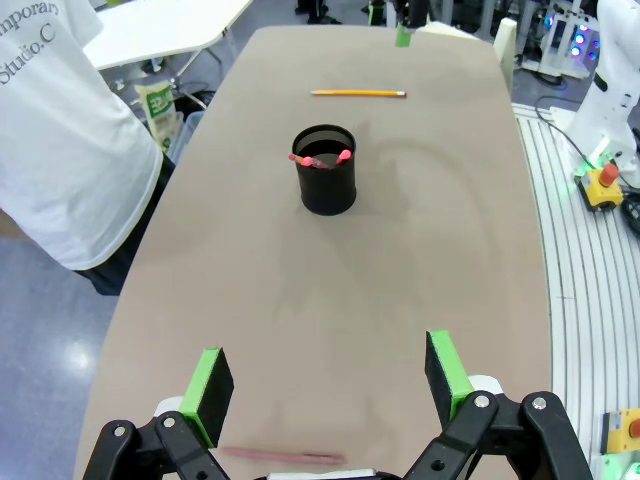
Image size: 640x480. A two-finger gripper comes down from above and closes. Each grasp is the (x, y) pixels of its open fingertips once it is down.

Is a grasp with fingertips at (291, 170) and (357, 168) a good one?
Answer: Yes

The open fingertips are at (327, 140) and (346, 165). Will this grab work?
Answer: No

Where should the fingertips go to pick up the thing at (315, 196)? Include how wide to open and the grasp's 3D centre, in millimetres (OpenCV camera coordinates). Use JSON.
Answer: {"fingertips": [[290, 174], [359, 167]], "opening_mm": 86, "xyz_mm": [5, -96, 443]}

